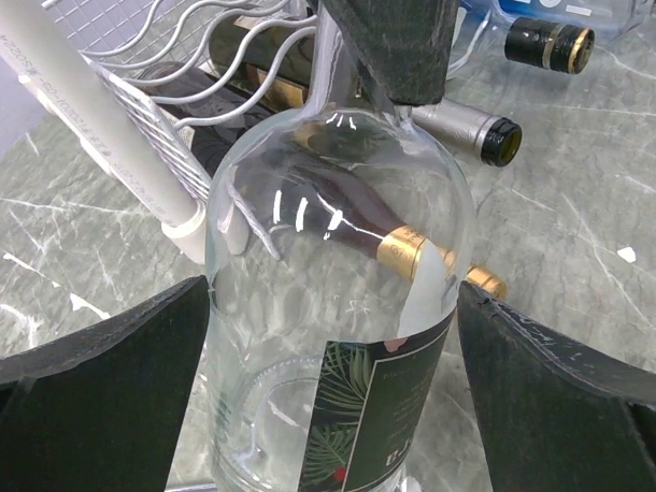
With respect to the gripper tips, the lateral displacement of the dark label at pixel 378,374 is 0.5 in right.
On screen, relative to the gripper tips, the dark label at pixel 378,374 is lower.
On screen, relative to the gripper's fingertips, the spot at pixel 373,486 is lower.
